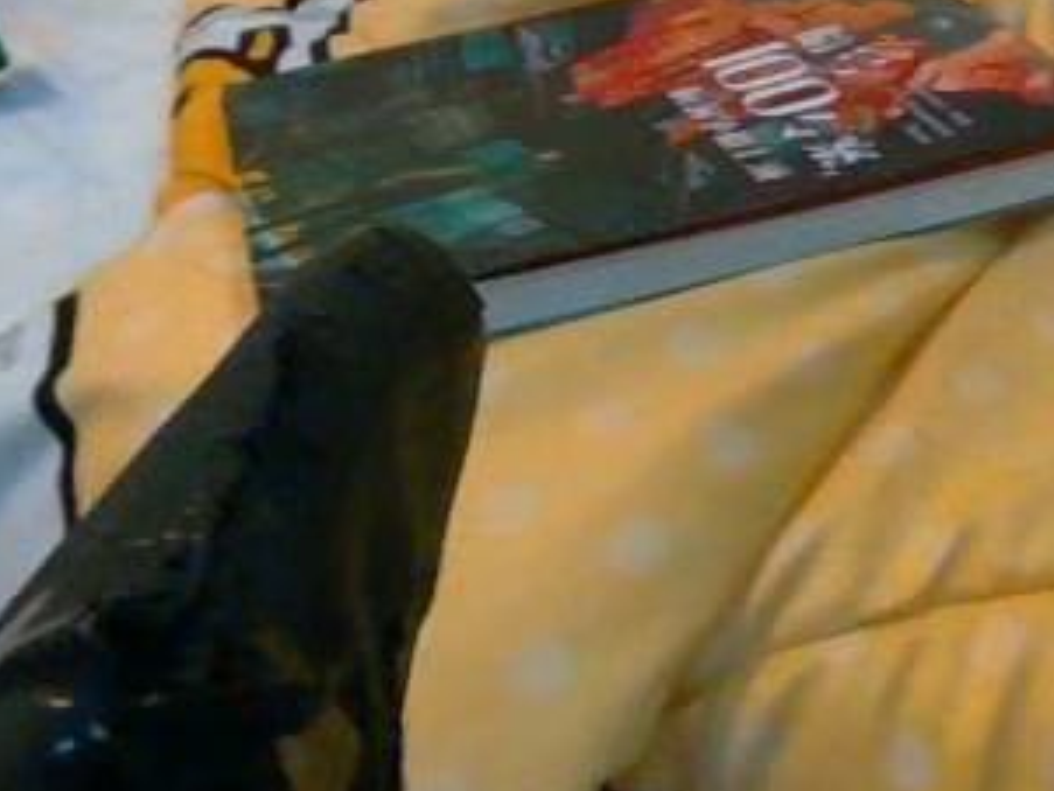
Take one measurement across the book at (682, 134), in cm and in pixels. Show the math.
True span ~ 19.6 cm
Endpoints: (250, 236), (1037, 51)
Span in the image = sqrt((1037 - 250)**2 + (236 - 51)**2) = 808 px
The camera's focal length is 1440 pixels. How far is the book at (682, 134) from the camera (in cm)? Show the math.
Depth = focal length * true span / span in the image = 1440 * 19.6 / 808 = 34.9 cm
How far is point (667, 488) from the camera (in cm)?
26.8
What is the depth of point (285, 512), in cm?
6.8
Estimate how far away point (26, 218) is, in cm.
44.5
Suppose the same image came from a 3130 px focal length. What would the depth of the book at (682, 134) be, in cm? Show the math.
Depth = focal length * true span / span in the image = 3130 * 19.6 / 808 = 75.9 cm
